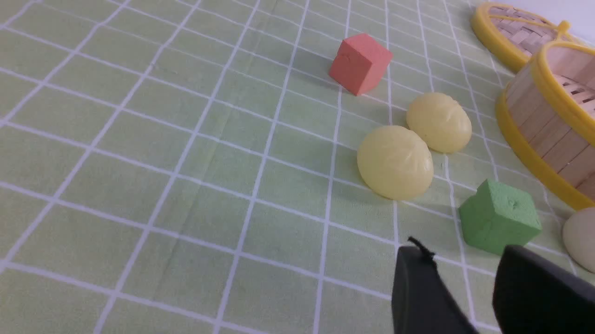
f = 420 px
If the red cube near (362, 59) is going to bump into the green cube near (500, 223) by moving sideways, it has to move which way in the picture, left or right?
Right
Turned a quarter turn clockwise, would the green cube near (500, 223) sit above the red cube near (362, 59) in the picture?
No
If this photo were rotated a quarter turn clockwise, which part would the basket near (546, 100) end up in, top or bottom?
Bottom
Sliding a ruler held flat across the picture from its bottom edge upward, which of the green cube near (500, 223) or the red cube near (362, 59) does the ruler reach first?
The green cube
